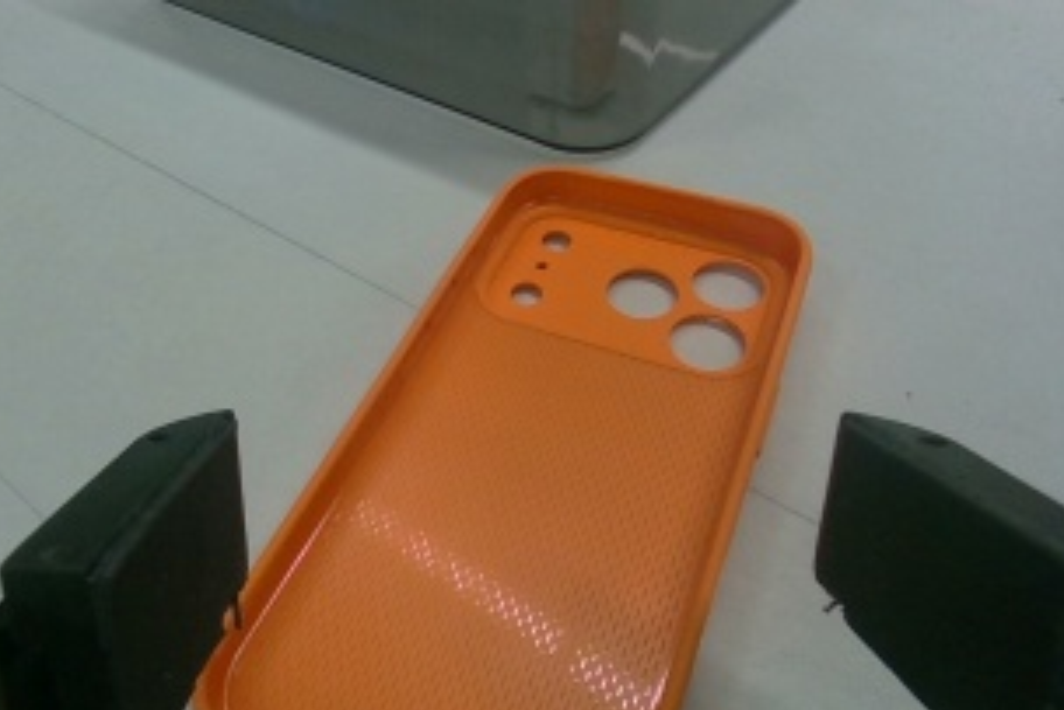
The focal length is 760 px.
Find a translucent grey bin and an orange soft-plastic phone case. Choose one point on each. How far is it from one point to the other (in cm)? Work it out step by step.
Translucent grey bin: at (572, 71), depth ≈ 20.3 cm
Orange soft-plastic phone case: at (442, 687), depth ≈ 13.1 cm
Offset in the image plane ≈ 14.3 cm
Depth offset = 20.3 − 13.1 = 7.2 cm
Total distance = √(offset in the image plane² + depth offset²) = √(14.3² + 7.2²) = 16.0 cm
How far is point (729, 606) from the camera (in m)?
0.137
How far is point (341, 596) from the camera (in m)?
0.143
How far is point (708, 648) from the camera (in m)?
0.133
